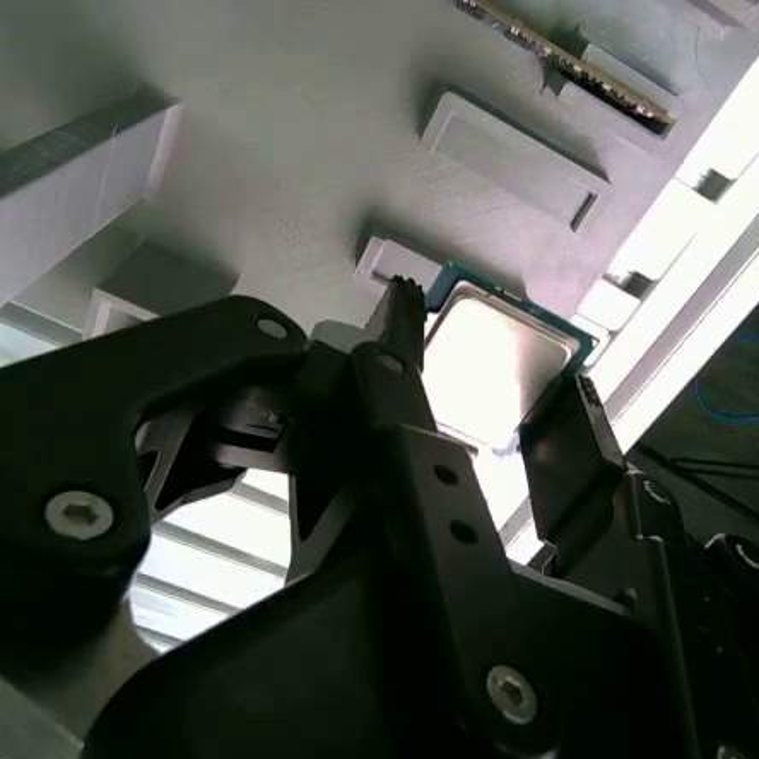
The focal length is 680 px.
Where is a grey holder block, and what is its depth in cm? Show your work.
Position in the image: (462, 132)
Edges: (433, 116), (601, 211)
Size in the image = √((601 - 433)² + (211 - 116)²) = 193 px
True size ≈ 5.7 cm
Distance = focal length · true size / size in the image = 680 · 5.7 / 193 = 20.1 cm
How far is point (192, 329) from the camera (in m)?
0.098
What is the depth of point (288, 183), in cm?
21.3
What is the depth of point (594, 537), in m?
0.120
